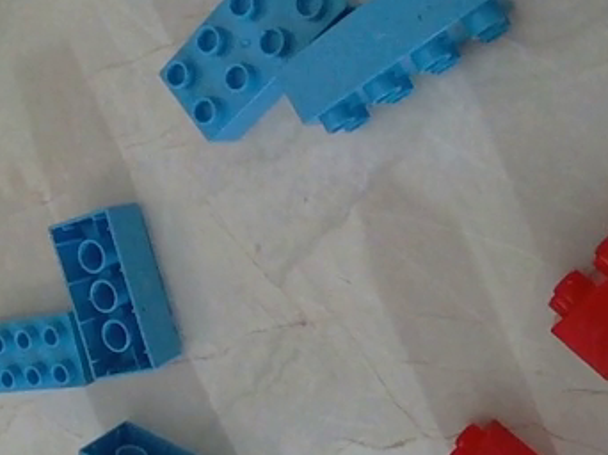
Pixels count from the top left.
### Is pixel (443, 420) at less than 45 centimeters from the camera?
yes

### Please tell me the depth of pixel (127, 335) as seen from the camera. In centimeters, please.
It's 26.0 centimeters away.

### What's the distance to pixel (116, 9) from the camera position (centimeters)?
Approximately 26.5 centimeters.

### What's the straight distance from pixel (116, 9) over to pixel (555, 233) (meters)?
Around 0.176 meters.

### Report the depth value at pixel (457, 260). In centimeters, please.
Its depth is about 23.0 centimeters.

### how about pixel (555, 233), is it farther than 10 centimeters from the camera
yes

